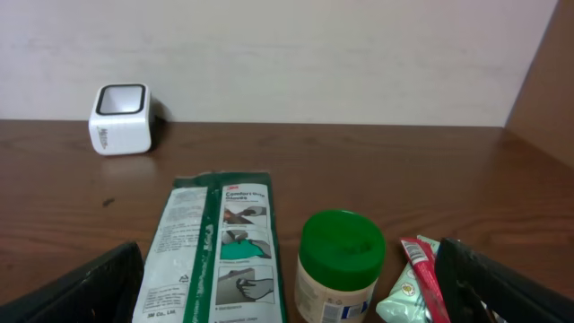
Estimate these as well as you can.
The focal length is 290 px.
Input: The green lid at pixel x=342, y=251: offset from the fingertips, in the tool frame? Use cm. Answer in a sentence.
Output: In the end effector's own frame, reaching the green lid at pixel x=342, y=251 takes a move of 4.2 cm to the right, 8.0 cm down and 9.7 cm forward.
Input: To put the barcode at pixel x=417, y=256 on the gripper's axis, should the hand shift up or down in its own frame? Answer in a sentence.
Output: In the gripper frame, pointing straight at the barcode at pixel x=417, y=256 requires the gripper to move down.
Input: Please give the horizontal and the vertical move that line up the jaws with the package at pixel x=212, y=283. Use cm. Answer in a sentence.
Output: 6.5 cm to the left and 13.6 cm down should do it.
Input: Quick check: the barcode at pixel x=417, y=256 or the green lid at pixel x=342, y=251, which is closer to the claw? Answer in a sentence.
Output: Pretty sure it's the green lid.
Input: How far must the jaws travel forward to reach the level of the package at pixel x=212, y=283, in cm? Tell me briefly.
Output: 11.8 cm forward.
